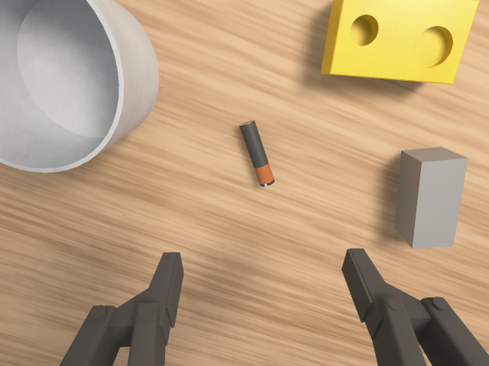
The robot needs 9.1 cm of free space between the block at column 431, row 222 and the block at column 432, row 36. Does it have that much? nope
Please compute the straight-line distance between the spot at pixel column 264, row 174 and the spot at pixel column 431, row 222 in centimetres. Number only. 10.9
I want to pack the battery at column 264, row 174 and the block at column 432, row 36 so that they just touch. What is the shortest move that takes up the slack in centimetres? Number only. 4.9
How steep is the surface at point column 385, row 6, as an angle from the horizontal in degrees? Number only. 0
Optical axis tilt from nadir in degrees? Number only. 22
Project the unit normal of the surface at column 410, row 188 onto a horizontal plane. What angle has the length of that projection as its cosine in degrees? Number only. 0
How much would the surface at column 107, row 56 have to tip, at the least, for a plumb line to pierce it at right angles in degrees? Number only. 0
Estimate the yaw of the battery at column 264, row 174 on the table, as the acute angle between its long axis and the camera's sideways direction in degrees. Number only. 71
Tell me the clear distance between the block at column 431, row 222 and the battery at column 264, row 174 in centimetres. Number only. 8.5
